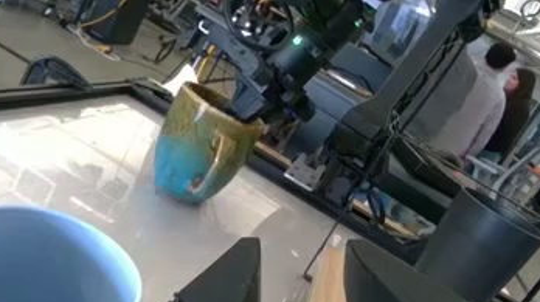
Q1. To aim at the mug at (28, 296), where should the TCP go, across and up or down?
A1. left: 10.8 cm, down: 6.6 cm

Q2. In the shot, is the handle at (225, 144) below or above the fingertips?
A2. above

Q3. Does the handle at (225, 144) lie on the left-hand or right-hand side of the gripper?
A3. left

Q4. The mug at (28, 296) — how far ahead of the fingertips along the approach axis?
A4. 8.4 cm

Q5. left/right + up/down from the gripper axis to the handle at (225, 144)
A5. left: 4.1 cm, down: 7.5 cm

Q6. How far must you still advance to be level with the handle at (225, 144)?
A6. 33.4 cm

